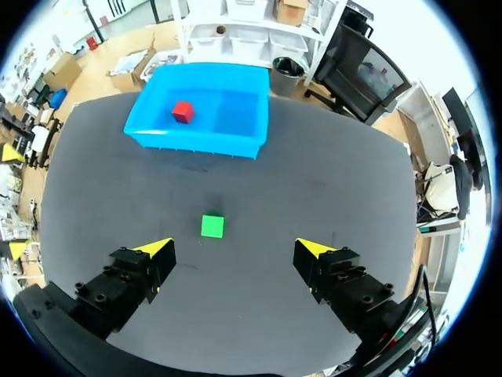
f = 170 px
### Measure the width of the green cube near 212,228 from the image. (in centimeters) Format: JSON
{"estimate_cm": 2.9}

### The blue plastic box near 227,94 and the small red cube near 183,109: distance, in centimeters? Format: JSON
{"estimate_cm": 10.2}

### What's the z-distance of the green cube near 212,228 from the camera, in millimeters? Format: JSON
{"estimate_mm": 220}

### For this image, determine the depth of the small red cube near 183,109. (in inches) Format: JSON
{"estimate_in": 10.2}

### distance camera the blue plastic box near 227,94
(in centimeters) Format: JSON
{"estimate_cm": 30.8}

